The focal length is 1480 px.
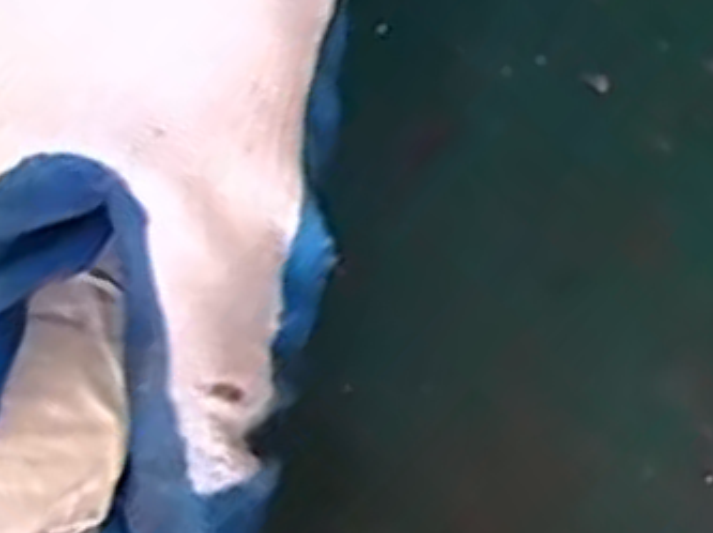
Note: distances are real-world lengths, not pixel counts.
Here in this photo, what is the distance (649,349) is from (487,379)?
0.104 ft

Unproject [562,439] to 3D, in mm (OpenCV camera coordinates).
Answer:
(38, 32, 276)

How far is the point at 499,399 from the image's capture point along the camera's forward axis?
27.9 cm

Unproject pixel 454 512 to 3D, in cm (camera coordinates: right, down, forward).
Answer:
(1.8, 4.5, 26.9)

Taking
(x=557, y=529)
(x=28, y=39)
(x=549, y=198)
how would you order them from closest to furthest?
(x=28, y=39) < (x=557, y=529) < (x=549, y=198)

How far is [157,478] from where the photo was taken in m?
0.216

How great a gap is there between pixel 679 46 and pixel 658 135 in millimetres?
22

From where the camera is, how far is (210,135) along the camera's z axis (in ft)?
0.691

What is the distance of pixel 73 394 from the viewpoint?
22.5cm

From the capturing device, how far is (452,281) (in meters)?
0.287

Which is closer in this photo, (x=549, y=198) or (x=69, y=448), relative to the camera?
(x=69, y=448)

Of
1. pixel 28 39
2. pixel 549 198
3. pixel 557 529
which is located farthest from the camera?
pixel 549 198

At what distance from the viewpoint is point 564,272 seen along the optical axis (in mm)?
291

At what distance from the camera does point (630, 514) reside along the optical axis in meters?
0.269

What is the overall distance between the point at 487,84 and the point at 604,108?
2.4cm

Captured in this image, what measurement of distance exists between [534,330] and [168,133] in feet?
0.333

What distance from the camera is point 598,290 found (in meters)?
0.289

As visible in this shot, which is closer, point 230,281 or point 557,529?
point 230,281

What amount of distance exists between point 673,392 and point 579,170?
5.0 cm

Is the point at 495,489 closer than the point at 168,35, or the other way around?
the point at 168,35

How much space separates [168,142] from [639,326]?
0.115 m

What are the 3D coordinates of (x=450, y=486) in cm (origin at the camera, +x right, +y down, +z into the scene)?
(1.7, 4.0, 27.1)

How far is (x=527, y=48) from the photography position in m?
0.311
